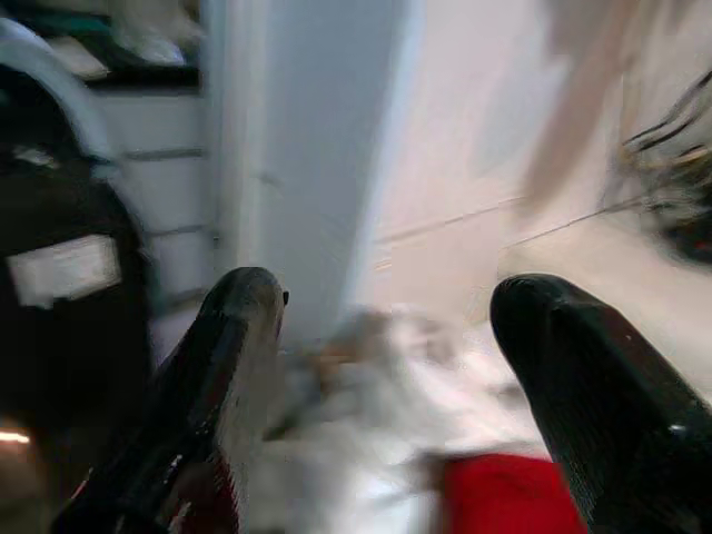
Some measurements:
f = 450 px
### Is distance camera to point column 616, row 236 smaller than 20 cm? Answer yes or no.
No

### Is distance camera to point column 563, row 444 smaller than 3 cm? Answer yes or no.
No

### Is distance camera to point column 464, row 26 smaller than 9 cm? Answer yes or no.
No

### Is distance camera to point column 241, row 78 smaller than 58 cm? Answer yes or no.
Yes

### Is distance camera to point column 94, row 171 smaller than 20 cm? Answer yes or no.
No

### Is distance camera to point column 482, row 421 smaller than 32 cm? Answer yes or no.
Yes

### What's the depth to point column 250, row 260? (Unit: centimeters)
Close to 38.7 cm.

